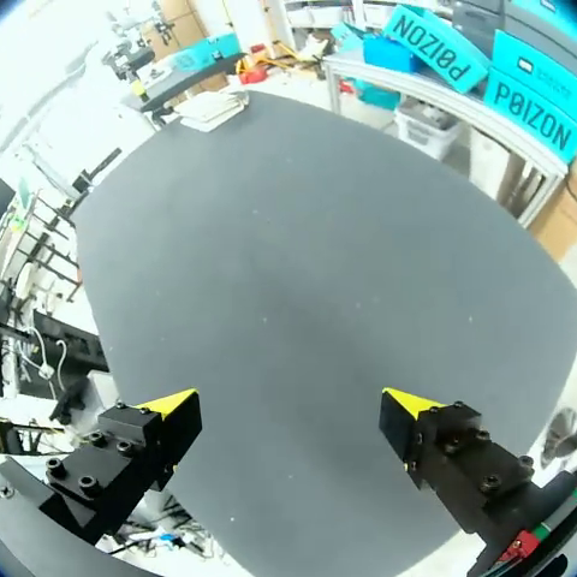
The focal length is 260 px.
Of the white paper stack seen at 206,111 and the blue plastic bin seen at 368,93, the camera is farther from the blue plastic bin.
